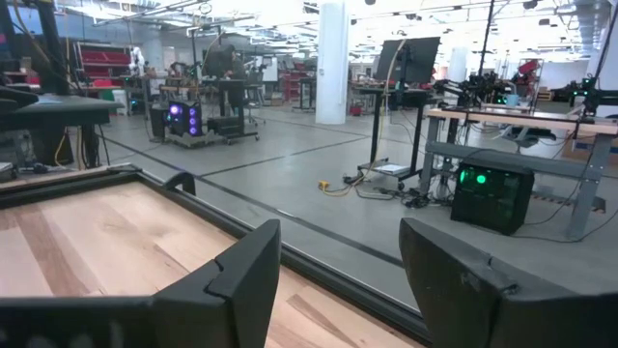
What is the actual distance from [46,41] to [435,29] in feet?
16.10

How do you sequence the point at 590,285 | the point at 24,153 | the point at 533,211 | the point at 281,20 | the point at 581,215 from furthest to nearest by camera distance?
1. the point at 281,20
2. the point at 24,153
3. the point at 533,211
4. the point at 581,215
5. the point at 590,285

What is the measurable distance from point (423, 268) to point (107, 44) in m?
6.06

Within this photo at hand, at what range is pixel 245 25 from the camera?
5.36m

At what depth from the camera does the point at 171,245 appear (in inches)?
18.58

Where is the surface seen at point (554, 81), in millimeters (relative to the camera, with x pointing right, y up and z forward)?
(3073, 1175, 3905)

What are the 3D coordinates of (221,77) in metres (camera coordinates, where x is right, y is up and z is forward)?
(-1.410, 1.557, 5.008)

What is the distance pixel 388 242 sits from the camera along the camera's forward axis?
7.226 ft

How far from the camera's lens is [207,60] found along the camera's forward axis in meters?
4.97

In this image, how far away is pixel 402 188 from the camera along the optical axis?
3094 mm

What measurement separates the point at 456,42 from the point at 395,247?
152.79 inches

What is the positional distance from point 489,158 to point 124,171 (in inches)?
96.09

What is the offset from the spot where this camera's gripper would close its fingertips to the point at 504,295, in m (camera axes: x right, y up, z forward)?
(0.026, -0.004, -0.051)

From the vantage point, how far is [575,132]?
6.841ft

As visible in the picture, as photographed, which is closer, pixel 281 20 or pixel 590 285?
pixel 590 285

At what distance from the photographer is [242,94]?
517.7 cm

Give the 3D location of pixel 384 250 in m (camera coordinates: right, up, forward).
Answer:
(0.498, -0.501, 2.088)

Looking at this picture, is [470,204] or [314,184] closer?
[470,204]

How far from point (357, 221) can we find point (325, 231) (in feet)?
1.03

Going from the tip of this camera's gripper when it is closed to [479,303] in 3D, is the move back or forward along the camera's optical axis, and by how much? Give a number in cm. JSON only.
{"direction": "back", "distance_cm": 4.5}

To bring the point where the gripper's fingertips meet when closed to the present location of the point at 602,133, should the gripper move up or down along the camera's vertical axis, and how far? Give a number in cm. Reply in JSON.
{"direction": "up", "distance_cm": 29.0}

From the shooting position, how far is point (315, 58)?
5884 mm

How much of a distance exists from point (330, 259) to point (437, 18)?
14.242 ft

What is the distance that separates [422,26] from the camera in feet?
15.82

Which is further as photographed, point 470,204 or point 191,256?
point 470,204

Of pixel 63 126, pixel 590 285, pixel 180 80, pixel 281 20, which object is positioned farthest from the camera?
pixel 281 20

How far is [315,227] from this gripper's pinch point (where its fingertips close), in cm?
232.0
